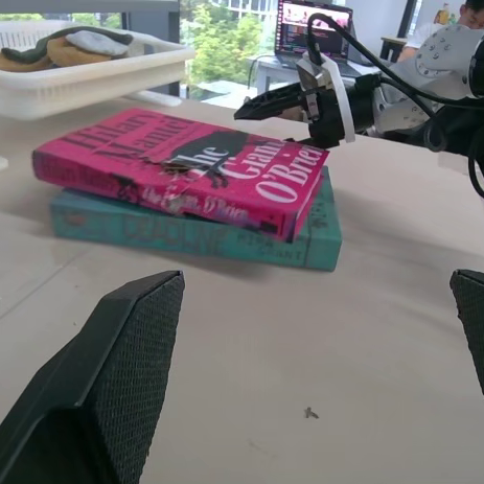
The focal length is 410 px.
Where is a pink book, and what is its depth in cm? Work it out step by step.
Pixel: (163, 162)
Edges: (62, 137), (314, 197)
Size in the image = √((314 - 62)² + (197 - 137)²) = 259 px
True size ≈ 23.1 cm
Distance from the camera = focal length × true size / size in the image = 410 × 23.1 / 259 = 36.6 cm
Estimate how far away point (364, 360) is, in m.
0.269
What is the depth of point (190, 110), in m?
0.662
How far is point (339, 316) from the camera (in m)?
0.300
